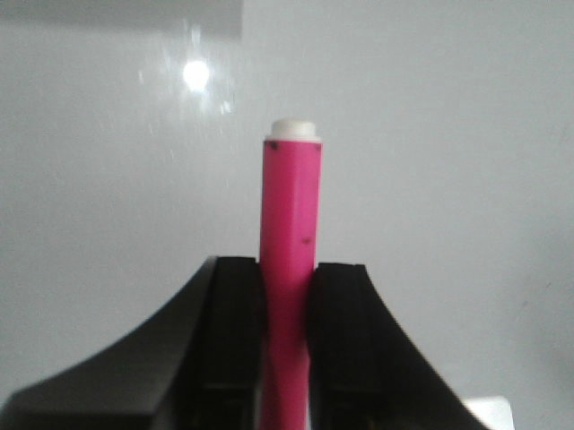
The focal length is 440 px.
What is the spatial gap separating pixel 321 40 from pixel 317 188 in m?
0.167

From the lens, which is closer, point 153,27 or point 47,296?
point 47,296

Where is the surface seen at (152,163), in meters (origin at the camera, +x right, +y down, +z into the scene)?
(-0.073, -0.017, 0.236)

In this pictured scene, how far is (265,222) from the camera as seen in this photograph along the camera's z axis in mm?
108

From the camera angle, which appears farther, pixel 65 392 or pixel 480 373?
pixel 480 373

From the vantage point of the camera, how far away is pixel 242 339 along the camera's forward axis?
0.276ft

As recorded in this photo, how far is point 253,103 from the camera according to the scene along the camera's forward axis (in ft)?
0.800

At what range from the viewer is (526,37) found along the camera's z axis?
0.255 metres

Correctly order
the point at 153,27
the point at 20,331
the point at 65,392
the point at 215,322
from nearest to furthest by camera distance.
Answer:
the point at 65,392, the point at 215,322, the point at 20,331, the point at 153,27

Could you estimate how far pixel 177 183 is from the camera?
0.772 feet

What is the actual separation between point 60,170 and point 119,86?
55 mm

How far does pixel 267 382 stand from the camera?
0.366 feet

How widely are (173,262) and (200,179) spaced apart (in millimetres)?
45

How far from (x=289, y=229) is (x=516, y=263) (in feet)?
0.592

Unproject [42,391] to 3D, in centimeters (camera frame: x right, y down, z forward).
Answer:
(-3.6, 2.9, 6.5)

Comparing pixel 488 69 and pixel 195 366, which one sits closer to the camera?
pixel 195 366

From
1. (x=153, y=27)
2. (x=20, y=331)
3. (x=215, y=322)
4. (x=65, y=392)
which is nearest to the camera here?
(x=65, y=392)

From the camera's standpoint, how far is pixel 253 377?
7.6 cm

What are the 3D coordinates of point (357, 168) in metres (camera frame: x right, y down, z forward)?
(0.038, -0.014, 0.241)

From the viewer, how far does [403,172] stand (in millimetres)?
241

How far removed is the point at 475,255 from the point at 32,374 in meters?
0.233

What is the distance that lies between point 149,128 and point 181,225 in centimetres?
5.6

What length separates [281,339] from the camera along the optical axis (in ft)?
0.358
